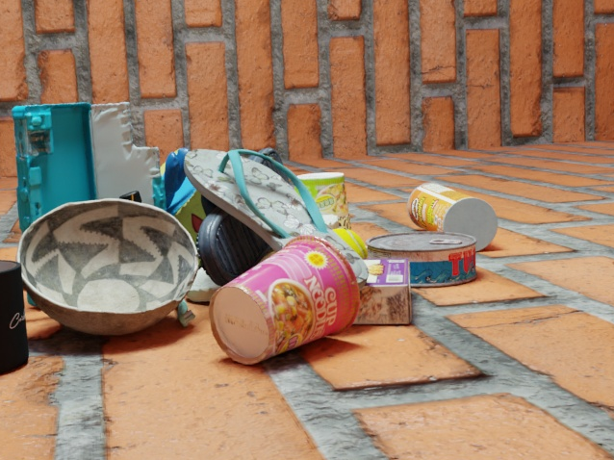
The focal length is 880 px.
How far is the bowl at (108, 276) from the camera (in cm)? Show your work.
Edge pixels: (17, 260), (199, 260)
Physical size across the view: about 18.2 cm
Size in the image = 199 - 17 = 182 px
Distance = focal length * physical size / size in the image = 880 * 18.2 / 182 = 88.0 cm
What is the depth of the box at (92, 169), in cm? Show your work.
Edge pixels: (16, 166), (160, 166)
Physical size across the view: about 16.5 cm
Size in the image = 160 - 16 = 144 px
Distance = focal length * physical size / size in the image = 880 * 16.5 / 144 = 100.8 cm
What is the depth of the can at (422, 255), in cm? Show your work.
Edge pixels: (368, 251), (476, 251)
Physical size across the view: about 12.9 cm
Size in the image = 476 - 368 = 108 px
Distance = focal length * physical size / size in the image = 880 * 12.9 / 108 = 105.1 cm
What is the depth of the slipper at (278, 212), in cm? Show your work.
Edge pixels: (197, 149), (363, 283)
Physical size across the view: about 21.9 cm
Size in the image = sqrt((363 - 197)^2 + (283 - 149)^2) = 213 px
Distance = focal length * physical size / size in the image = 880 * 21.9 / 213 = 90.5 cm
